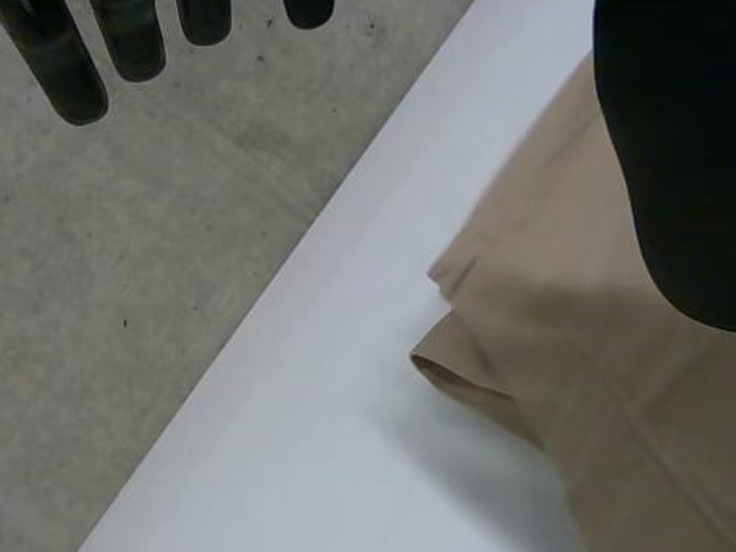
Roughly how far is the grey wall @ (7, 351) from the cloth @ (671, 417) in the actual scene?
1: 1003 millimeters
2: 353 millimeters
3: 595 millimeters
3
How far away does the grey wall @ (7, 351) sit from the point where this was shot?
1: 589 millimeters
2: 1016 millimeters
1
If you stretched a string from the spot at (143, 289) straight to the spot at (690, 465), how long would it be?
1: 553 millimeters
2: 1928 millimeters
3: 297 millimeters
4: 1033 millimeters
1
